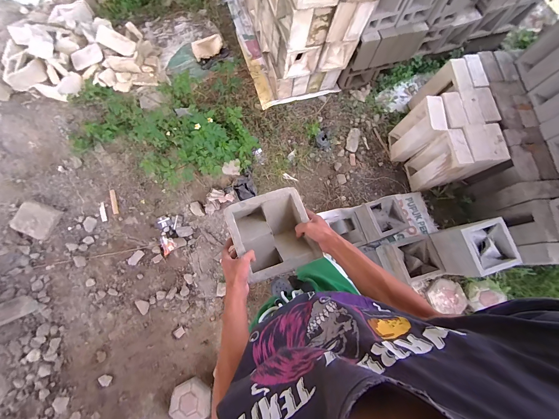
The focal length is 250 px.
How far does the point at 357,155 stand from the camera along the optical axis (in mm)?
1672

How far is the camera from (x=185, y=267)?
1.564 m

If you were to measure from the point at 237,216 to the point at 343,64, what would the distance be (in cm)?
133.5

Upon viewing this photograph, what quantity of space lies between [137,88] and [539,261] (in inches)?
91.98

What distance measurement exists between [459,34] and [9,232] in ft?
9.728

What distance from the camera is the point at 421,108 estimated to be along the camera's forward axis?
54.52 inches

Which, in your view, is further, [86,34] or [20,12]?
[20,12]

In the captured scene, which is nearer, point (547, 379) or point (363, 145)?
point (547, 379)

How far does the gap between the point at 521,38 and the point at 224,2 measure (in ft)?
7.127

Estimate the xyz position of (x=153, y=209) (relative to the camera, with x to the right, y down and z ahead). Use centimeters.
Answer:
(-81.4, 0.1, 163.6)

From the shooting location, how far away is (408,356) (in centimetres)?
23.9

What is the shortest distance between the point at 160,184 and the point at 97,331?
3.035 feet

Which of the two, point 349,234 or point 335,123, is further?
point 335,123

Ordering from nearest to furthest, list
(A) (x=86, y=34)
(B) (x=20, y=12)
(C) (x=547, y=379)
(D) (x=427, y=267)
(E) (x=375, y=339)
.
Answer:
(C) (x=547, y=379) → (E) (x=375, y=339) → (D) (x=427, y=267) → (A) (x=86, y=34) → (B) (x=20, y=12)

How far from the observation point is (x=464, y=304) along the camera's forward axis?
4.515ft

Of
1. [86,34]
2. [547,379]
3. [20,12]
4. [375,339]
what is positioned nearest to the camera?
[547,379]

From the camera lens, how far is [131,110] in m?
1.489

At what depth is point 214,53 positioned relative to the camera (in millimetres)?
1721

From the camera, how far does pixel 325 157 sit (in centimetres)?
165.8

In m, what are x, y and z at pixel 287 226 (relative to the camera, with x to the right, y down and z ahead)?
(0.021, 0.045, 0.657)

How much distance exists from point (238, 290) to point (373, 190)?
131.1 cm

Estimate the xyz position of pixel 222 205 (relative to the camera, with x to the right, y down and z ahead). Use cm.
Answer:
(-35.4, -2.2, 157.1)

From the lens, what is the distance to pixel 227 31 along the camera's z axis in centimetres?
178.0
